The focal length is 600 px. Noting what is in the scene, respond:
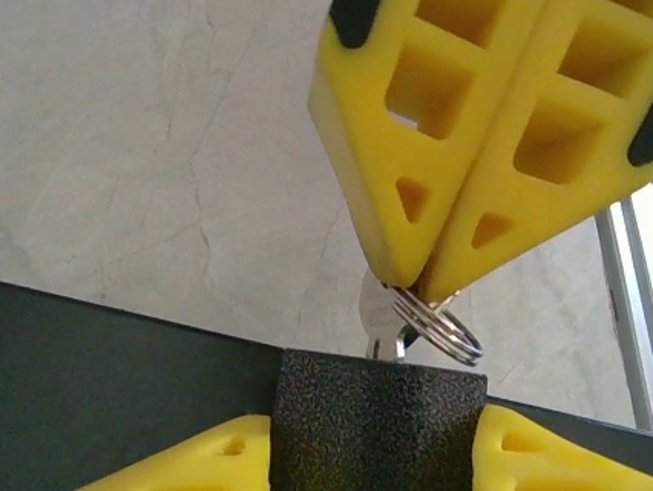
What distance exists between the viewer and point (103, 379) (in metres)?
0.104

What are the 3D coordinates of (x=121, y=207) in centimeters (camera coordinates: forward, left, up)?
(30.2, 10.0, 1.9)

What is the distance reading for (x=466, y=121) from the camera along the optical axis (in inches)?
3.09

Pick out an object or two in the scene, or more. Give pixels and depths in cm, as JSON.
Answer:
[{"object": "key", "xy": [377, 315], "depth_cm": 9.7}, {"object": "padlock", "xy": [374, 453], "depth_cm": 8.5}]

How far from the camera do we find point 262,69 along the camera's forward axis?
35.3 centimetres

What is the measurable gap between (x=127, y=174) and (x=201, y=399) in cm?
22.7

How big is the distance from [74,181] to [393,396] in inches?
10.15

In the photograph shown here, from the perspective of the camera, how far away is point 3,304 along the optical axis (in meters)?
0.105

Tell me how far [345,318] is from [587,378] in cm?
14.1

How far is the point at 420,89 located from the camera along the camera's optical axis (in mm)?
85

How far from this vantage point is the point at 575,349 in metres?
0.332

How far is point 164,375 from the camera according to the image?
10.6cm

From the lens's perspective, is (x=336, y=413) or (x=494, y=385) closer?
(x=336, y=413)

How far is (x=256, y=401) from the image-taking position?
0.107m

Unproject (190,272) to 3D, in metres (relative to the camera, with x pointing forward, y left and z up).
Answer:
(0.298, 0.065, -0.013)

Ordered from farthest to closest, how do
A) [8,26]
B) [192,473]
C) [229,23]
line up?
[229,23]
[8,26]
[192,473]

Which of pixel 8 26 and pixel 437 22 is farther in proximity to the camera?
pixel 8 26

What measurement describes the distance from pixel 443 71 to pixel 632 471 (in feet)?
0.181
